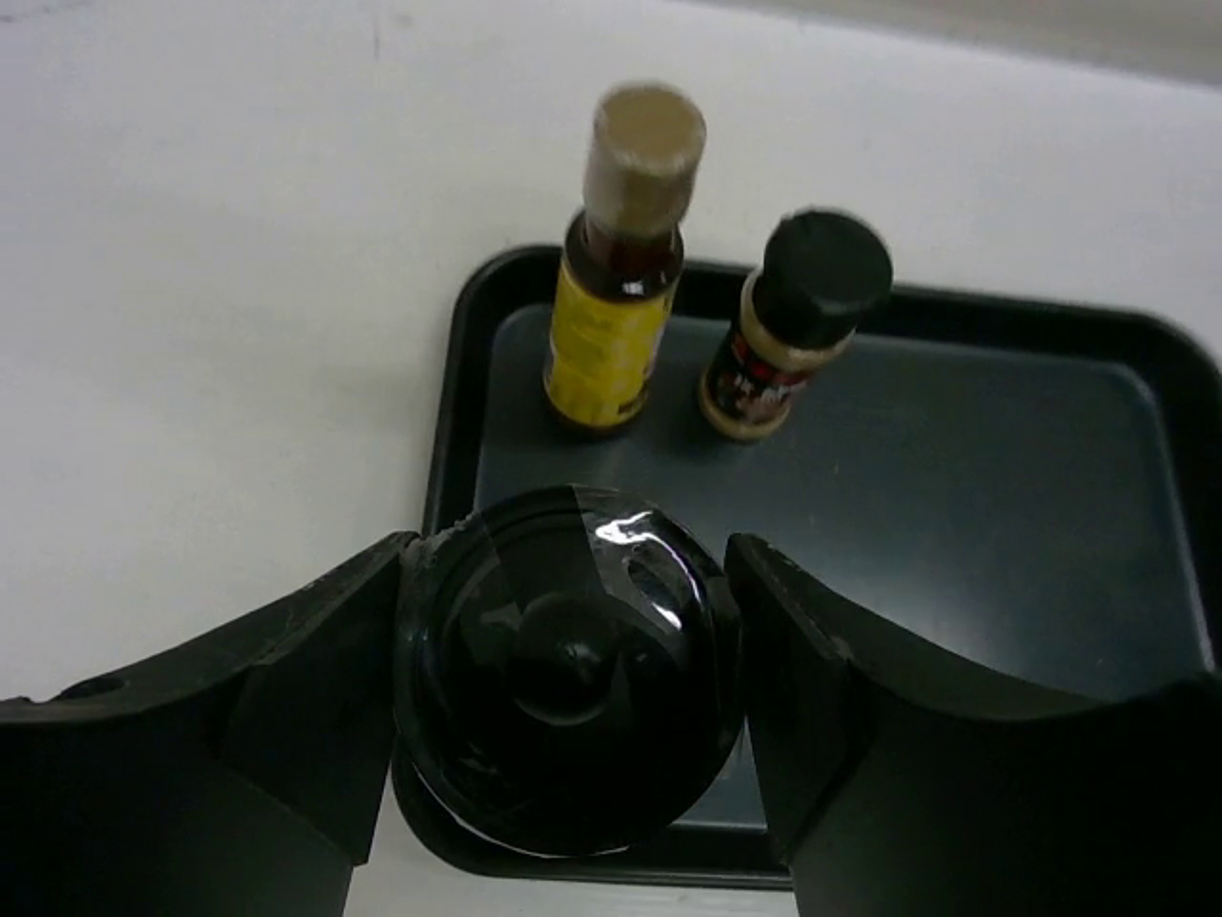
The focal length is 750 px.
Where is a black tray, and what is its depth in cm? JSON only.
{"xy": [982, 476], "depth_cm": 32.6}
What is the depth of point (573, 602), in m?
0.111
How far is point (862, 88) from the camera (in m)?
0.396
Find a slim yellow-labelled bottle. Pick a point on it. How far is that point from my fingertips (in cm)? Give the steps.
Where the fingertips would meet: at (573, 552), depth ≈ 14.9 cm
Slim yellow-labelled bottle: at (621, 262), depth ≈ 20.9 cm
Forward = object depth − fingertip depth = 20.9 − 14.9 = 6.0 cm
Right of the fingertips ≈ 1.2 cm
Down from the fingertips ≈ -7.5 cm
Straight-line distance = √(forward² + right² + down²) = √(6.0² + 1.2² + (-7.5)²) = 9.7 cm
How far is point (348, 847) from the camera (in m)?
0.106
